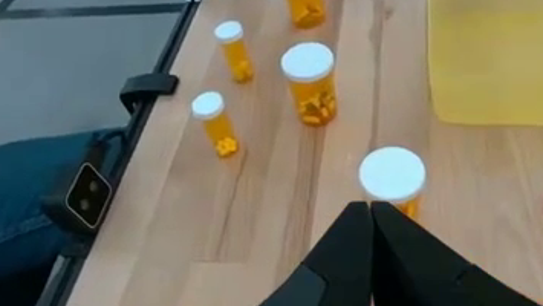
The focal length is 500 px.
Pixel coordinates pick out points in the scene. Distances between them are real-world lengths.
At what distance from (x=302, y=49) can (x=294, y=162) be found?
0.100 metres

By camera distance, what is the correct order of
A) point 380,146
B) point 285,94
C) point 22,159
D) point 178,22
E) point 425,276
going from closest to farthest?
point 425,276, point 380,146, point 285,94, point 178,22, point 22,159

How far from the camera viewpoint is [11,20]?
2.335 metres

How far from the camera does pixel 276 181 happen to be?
43.3 centimetres

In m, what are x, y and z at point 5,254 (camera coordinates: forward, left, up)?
(0.716, 0.361, -0.138)

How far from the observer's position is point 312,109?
44.8 cm

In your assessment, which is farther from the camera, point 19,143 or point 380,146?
point 19,143

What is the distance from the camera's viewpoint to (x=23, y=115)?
1.874 metres

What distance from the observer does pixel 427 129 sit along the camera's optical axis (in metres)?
0.432

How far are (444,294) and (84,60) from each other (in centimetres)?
212.9

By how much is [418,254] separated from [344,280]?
15 mm

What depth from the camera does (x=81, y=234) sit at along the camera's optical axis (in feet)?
1.418

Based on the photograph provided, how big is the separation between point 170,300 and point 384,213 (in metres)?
0.320

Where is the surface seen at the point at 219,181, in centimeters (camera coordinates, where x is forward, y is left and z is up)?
(44.7, 4.5, -2.5)

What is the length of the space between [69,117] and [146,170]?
4.829 ft

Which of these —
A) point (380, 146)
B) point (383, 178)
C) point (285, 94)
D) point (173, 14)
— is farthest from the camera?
point (173, 14)

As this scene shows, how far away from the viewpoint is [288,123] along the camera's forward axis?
18.55 inches

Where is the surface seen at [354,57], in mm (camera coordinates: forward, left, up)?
(510, -87, 100)

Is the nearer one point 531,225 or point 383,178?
point 383,178

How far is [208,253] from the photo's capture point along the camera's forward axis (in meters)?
0.404

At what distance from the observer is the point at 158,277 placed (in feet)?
1.314

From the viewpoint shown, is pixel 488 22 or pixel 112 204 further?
pixel 488 22
